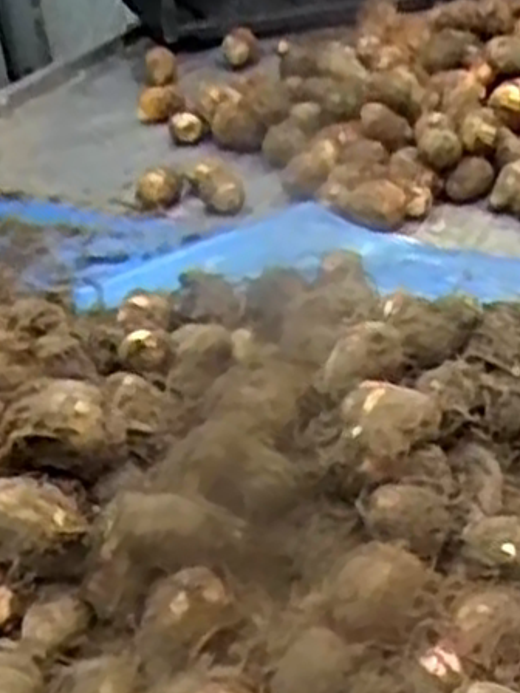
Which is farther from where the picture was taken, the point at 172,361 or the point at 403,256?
the point at 403,256

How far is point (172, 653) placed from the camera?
492 millimetres

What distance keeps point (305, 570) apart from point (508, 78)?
61.5 cm

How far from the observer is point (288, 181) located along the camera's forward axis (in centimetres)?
101.4

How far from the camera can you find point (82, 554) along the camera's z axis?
514 millimetres

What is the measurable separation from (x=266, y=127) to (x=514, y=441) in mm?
544

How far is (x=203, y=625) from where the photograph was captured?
1.628ft

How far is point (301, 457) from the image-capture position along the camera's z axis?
577 mm

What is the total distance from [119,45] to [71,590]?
1.07 m

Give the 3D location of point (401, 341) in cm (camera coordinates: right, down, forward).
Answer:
(7.8, -0.3, 61.9)

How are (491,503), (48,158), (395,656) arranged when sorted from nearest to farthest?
(395,656), (491,503), (48,158)

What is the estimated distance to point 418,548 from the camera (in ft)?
1.70

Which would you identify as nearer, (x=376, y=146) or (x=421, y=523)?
(x=421, y=523)

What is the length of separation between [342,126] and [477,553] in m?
0.59

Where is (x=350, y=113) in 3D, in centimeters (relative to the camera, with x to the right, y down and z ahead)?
(8.3, -21.1, 102.4)

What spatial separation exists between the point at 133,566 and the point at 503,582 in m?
0.17

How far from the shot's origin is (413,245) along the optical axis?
0.88 meters

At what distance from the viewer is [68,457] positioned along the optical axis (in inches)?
21.78

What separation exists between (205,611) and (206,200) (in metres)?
0.57

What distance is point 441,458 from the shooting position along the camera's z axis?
1.882 feet

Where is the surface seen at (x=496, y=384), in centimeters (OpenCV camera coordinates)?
(13.2, 2.1, 62.0)

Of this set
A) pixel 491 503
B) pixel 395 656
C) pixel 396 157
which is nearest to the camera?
pixel 395 656

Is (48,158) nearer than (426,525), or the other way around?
(426,525)
